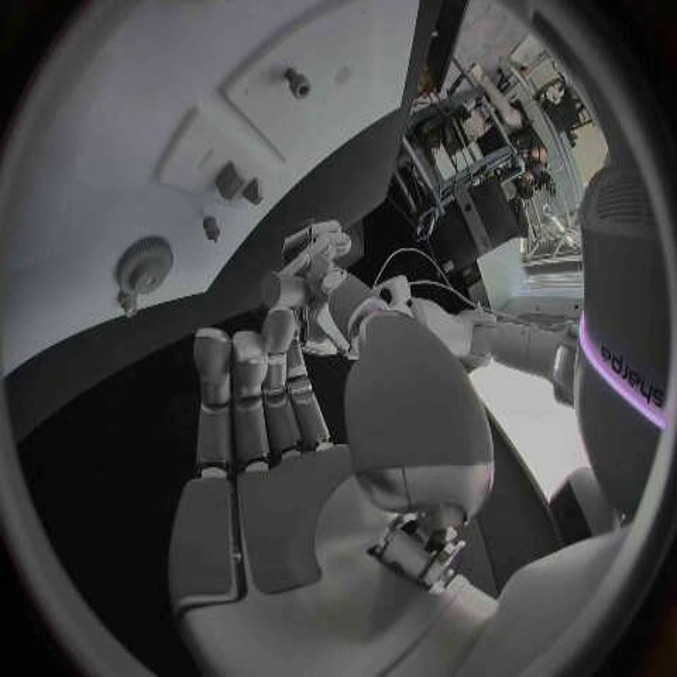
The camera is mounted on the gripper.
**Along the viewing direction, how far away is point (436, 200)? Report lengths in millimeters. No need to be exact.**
approx. 800 millimeters

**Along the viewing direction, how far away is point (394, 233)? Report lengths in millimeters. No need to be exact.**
approx. 2580 millimeters

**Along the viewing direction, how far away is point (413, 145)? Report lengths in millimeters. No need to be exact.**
approx. 780 millimeters

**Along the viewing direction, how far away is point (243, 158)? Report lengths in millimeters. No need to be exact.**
approx. 126 millimeters

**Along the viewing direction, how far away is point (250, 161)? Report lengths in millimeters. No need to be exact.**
approx. 134 millimeters

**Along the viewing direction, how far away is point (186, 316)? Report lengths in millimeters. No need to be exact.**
approx. 307 millimeters

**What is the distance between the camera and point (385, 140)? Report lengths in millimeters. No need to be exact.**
approx. 242 millimeters

